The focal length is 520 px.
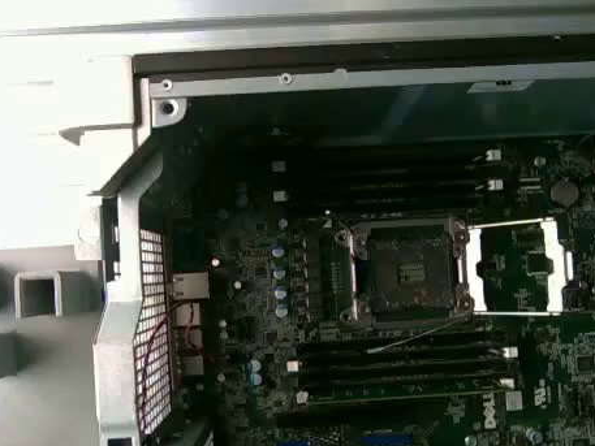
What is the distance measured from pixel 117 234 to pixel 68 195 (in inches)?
7.21

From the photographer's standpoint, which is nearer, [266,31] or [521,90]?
[521,90]

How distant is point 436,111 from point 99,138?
182 mm

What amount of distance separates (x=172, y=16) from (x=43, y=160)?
145 mm

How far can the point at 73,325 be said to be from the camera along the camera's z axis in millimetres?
372

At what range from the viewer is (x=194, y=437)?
0.296 metres

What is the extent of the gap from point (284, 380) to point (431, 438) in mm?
111

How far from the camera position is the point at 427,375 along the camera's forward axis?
0.350 meters

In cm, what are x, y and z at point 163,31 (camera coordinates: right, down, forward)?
(-10.0, -14.3, 39.7)

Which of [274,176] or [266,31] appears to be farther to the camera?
[266,31]

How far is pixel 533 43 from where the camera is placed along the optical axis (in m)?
0.220

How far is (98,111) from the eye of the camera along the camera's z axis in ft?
0.710

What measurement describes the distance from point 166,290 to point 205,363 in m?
0.061

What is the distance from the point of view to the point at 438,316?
35.5 cm

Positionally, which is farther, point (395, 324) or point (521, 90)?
point (395, 324)

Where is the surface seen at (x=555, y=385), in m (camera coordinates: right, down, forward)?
(0.183, 0.115, 0.355)

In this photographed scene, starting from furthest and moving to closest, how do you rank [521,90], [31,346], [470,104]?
1. [31,346]
2. [470,104]
3. [521,90]

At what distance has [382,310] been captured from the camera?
0.355 meters

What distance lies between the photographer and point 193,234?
0.360 metres

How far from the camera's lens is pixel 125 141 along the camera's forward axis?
8.59 inches

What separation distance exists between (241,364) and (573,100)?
26.4 cm

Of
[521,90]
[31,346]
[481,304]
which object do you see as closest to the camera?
[521,90]

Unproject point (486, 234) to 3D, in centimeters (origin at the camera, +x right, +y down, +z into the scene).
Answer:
(13.4, 0.8, 36.3)
